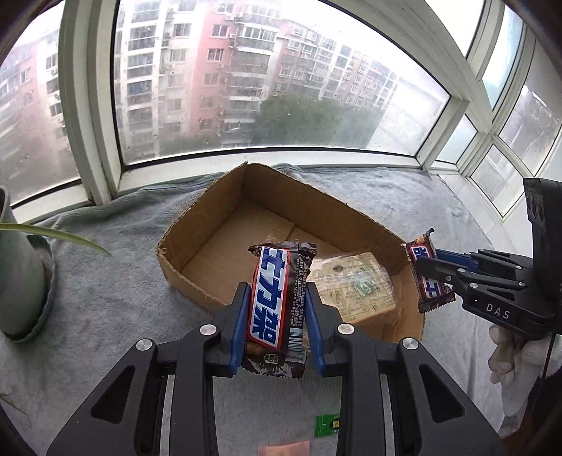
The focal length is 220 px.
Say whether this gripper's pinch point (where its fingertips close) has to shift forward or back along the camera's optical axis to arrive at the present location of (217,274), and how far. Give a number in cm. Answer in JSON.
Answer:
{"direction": "forward", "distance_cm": 8.8}

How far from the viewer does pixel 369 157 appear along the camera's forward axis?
0.48 m

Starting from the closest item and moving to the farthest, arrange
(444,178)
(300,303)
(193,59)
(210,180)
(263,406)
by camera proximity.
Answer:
1. (300,303)
2. (263,406)
3. (193,59)
4. (210,180)
5. (444,178)

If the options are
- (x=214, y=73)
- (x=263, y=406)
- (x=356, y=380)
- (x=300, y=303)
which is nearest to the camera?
(x=356, y=380)

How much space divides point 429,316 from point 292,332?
29.1 cm

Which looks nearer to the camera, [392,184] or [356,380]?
[356,380]

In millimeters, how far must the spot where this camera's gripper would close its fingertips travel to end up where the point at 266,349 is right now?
51

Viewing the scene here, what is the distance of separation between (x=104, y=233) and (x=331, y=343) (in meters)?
0.28

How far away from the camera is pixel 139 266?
0.20 meters

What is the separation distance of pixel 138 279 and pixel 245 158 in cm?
24.4

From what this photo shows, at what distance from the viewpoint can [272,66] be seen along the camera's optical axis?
0.793ft

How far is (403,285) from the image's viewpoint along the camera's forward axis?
0.24 metres

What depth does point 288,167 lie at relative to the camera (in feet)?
1.13

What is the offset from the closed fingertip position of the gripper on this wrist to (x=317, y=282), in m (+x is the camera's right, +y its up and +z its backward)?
(0.038, -0.012, -0.065)

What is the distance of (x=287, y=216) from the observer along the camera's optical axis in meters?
0.29

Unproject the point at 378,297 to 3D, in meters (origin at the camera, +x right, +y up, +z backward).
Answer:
(0.107, -0.068, -0.203)

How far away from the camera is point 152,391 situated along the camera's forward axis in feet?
0.15

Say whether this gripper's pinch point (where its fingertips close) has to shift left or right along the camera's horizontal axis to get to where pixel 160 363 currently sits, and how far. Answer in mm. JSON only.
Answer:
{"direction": "left", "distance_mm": 40}

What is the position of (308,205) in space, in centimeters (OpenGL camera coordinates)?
(4.0, 3.5, -26.8)

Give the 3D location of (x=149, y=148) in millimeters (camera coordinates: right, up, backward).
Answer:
(-185, 123, -258)

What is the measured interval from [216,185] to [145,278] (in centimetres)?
12.6

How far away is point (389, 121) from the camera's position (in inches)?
17.14

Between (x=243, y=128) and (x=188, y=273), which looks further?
(x=243, y=128)

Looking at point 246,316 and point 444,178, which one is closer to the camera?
point 246,316

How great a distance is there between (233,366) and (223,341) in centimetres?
1.1

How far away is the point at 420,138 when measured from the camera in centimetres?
55.2

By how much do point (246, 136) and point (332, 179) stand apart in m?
0.18
